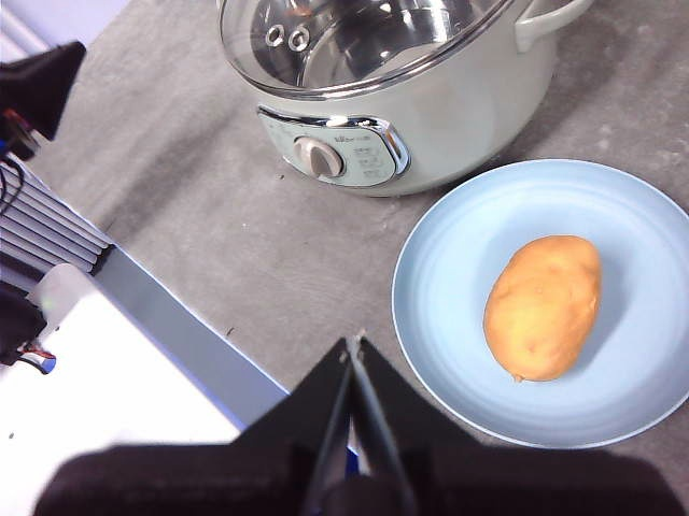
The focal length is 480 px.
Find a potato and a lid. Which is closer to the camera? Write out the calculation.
Potato: at (542, 306), depth ≈ 27.7 cm
Lid: at (312, 48), depth ≈ 43.4 cm
Comparison: 27.7 < 43.4
Answer: potato
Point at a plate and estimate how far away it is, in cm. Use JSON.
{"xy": [628, 381], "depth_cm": 29.6}
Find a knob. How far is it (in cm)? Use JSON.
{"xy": [319, 158], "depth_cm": 34.8}
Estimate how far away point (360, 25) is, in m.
0.46
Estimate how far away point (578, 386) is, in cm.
30.4
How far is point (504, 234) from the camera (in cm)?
36.4
